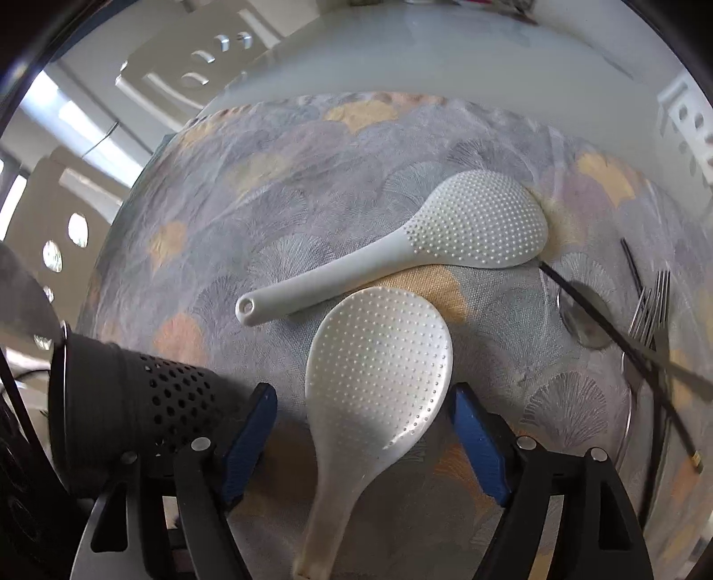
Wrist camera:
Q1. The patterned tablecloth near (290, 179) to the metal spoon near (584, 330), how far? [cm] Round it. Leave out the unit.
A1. 20

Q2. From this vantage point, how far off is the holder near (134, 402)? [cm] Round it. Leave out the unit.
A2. 6

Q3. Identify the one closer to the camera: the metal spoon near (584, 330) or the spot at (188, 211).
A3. metal spoon near (584, 330)

